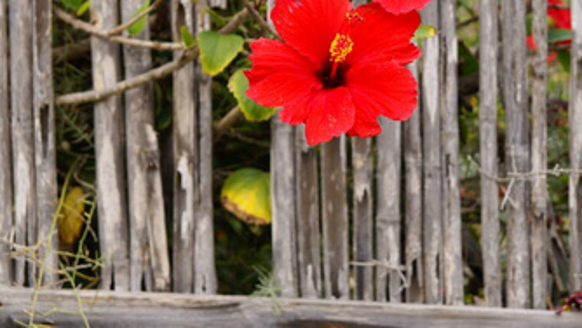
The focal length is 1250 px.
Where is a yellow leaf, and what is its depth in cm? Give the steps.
Location: (72, 217)
Edges: (65, 250), (77, 187)
Apparent size = √((77 − 65)² + (250 − 187)²) = 64 px
Actual size ≈ 5.8 cm
Distance = focal length × actual size / apparent size = 1250 × 5.8 / 64 = 113.3 cm
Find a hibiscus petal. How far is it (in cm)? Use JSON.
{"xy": [311, 21], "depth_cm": 79.9}
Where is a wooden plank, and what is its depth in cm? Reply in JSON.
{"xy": [514, 93], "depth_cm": 109.9}
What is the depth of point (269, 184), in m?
1.121
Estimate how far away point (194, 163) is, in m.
1.090
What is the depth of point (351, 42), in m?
0.796
